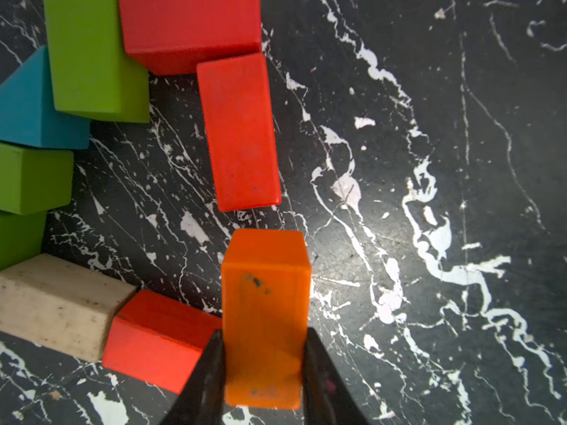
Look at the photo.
I'm trying to figure out how much farther back pixel x=82, y=181 is than pixel x=288, y=366. Any idea, in cm? Tell me briefly.
4.2 cm behind.
Compute the depth of pixel x=469, y=173 in camera coordinates. Report lengths in cm. Tell me briefly.
Roughly 13.9 cm from the viewpoint.
How far from the camera would you say pixel x=326, y=200 is, in cm? Tell me briefly.
13.7 cm.
From this vantage point, how far off is pixel x=351, y=104, in cm? Tell me briefly.
It's roughly 12.8 cm from the lens.
Estimate how far from the lens pixel x=246, y=106 is. Report lengths in cm. Tell me briefly.
I'd say 9.7 cm.
